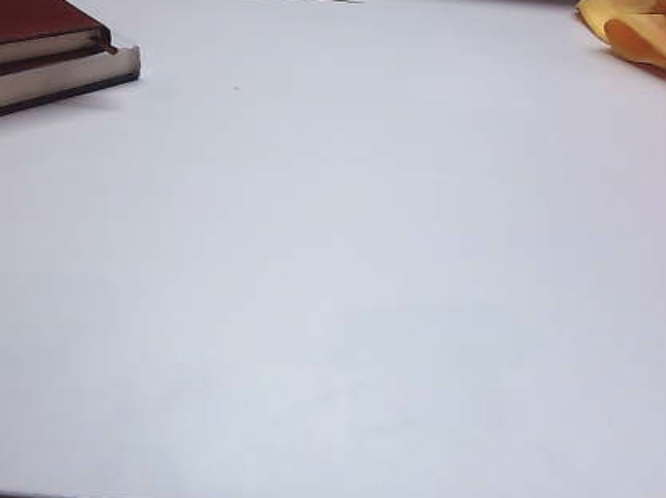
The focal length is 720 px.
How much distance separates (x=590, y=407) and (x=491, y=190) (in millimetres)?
164

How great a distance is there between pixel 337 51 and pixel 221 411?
0.378 meters

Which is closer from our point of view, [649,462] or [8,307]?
[649,462]

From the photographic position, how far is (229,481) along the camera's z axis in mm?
240

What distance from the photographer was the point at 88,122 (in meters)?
0.438

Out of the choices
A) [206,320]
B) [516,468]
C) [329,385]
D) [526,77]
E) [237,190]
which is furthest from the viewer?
[526,77]

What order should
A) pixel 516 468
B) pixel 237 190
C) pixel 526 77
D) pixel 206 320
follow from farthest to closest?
pixel 526 77 → pixel 237 190 → pixel 206 320 → pixel 516 468

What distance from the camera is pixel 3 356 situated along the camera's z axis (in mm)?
274

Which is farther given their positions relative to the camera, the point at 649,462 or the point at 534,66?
the point at 534,66

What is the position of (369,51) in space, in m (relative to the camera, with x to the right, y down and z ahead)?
(0.029, -0.156, 0.580)

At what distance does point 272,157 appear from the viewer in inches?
16.71

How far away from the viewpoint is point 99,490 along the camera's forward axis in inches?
9.11

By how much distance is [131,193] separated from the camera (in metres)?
0.377

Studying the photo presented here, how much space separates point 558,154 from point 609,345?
0.181 m

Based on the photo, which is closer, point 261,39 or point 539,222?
point 539,222

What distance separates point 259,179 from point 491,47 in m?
0.302

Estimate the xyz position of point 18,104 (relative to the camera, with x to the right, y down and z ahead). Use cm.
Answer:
(-18.9, -8.7, 43.7)

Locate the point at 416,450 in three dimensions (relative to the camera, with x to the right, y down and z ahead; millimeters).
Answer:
(30, 72, 259)

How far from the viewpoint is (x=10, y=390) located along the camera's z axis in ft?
0.857

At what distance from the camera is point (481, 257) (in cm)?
36.3

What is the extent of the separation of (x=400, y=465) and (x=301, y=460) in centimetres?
3.5

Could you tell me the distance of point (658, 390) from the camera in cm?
29.8

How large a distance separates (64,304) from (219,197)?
0.108 metres
